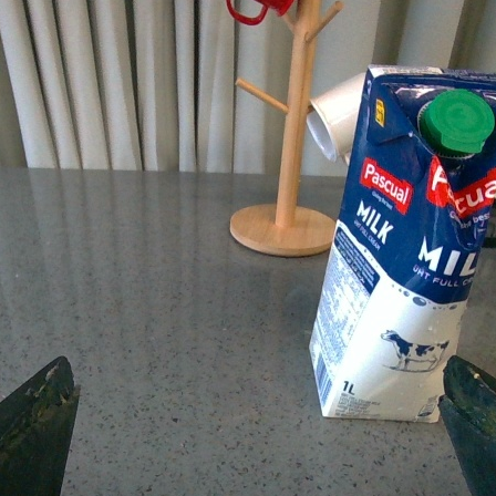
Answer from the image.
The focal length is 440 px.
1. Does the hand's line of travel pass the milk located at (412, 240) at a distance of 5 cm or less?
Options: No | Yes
No
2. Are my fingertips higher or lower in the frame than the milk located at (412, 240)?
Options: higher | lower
lower
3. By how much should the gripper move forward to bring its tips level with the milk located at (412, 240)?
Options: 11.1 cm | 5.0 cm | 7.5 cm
11.1 cm
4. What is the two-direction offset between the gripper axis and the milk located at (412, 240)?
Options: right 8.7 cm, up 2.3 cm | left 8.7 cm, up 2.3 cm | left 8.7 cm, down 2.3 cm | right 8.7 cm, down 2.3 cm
right 8.7 cm, down 2.3 cm
